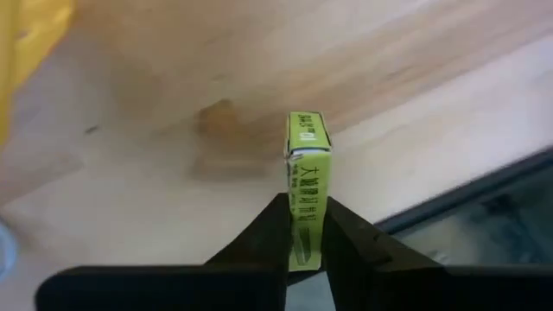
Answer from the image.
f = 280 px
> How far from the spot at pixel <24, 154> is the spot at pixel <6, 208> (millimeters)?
Around 29 mm, point to point.
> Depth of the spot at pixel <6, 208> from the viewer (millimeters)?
It's about 113 mm away.
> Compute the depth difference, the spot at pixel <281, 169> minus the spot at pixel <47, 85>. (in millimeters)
31 mm, approximately.
